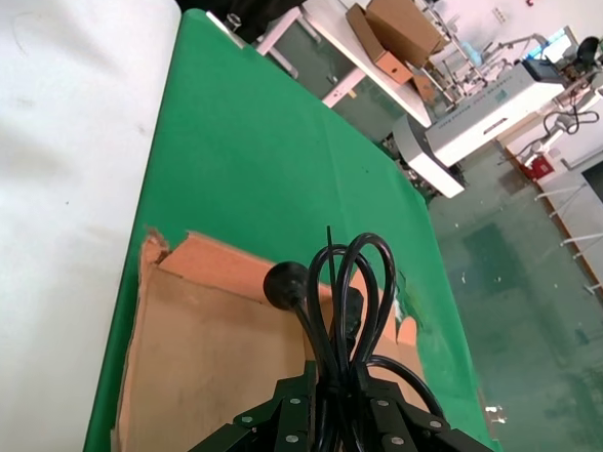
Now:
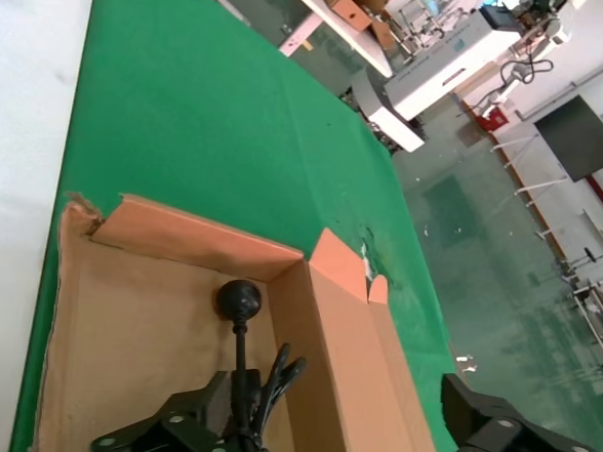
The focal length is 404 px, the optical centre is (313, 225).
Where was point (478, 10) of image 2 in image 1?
[521, 62]
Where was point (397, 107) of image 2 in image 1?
[437, 153]
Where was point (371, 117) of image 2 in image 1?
[411, 162]
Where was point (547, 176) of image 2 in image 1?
[596, 228]
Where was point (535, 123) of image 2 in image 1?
[583, 173]
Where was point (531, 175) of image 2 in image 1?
[579, 226]
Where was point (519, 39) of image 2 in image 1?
[563, 91]
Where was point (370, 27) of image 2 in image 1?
[411, 80]
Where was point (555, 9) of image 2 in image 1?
[600, 63]
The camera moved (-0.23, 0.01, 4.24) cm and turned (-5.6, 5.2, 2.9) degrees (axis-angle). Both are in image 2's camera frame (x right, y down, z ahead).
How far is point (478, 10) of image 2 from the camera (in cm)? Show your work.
Same point in image 1: (521, 62)
Lens distortion: small
Corrected for the turn = (521, 62) rotated by (5.6, -5.2, -2.9) degrees = (475, 12)
Disparity in x = 475 - 478 = -3 px, too small to triangulate
Depth by eye ≈ 255.5 cm
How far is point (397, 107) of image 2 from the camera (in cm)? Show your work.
Same point in image 1: (437, 153)
Lens distortion: small
Corrected for the turn = (437, 153) rotated by (5.6, -5.2, -2.9) degrees = (395, 108)
Disparity in x = 395 - 397 = -2 px, too small to triangulate
Depth by eye ≈ 284.3 cm
